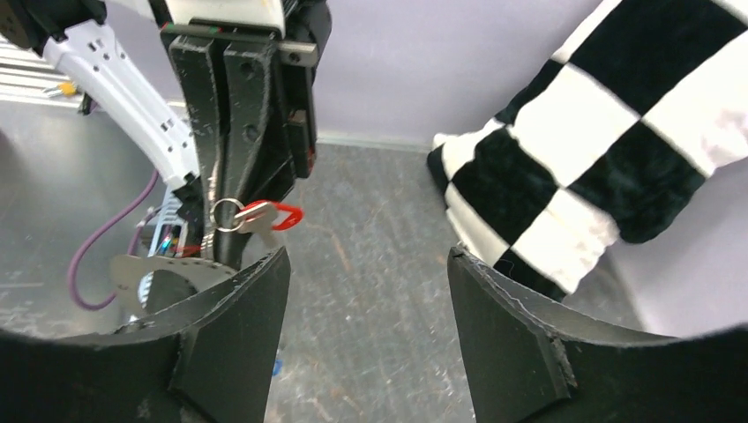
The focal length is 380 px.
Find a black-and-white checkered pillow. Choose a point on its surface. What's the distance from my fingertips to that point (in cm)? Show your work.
Where the fingertips would meet: at (368, 255), depth ≈ 15.0 cm
Black-and-white checkered pillow: at (578, 175), depth ≈ 55.4 cm
Ahead = object depth - fingertip depth = 55.4 - 15.0 = 40.4 cm
Right of the fingertips ≈ 30.2 cm
Down from the fingertips ≈ -7.1 cm
Straight-line distance = sqrt(ahead^2 + right^2 + down^2) = sqrt(40.4^2 + 30.2^2 + (-7.1)^2) = 50.9 cm
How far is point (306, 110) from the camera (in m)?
0.23
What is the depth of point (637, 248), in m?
0.73
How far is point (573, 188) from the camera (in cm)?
55.8
